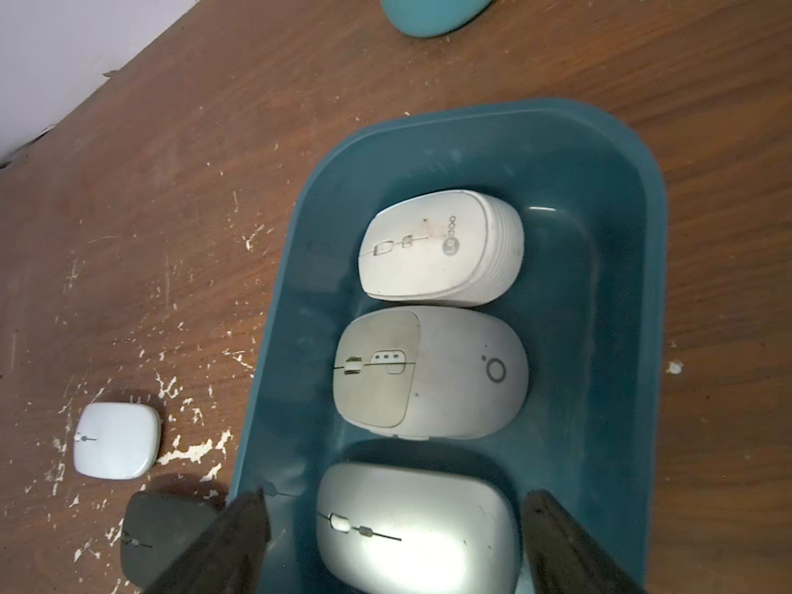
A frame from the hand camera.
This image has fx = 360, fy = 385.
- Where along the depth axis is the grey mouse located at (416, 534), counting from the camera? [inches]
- Approximately 6.5in.
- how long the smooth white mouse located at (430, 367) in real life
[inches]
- Approximately 4.1in.
